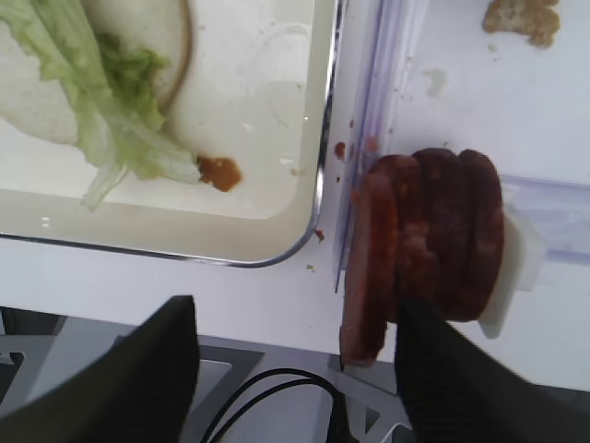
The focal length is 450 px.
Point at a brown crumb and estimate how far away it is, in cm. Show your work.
Position in the image: (527, 17)
Endpoints: (483, 23), (560, 23)
Size in pixels = 560 - 483 = 77 px
True size ≈ 2.6 cm
Depth = focal length * true size / size in pixels = 450 * 2.6 / 77 = 15.2 cm
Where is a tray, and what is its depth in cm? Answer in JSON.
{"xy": [251, 103], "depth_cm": 18.0}
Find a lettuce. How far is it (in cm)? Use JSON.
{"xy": [105, 82], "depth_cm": 14.0}
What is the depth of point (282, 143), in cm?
18.6
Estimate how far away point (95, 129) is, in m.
0.158
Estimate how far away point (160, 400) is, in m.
0.094
